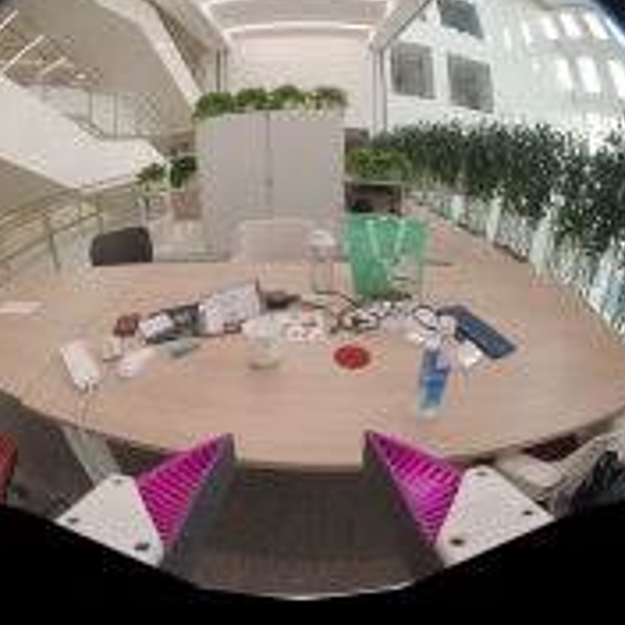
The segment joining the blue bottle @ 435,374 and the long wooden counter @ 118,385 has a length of 27.5 inches.
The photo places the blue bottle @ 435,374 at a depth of 20.5 inches.
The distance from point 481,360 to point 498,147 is 125.6 inches.
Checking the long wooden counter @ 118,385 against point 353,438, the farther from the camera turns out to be the long wooden counter @ 118,385.
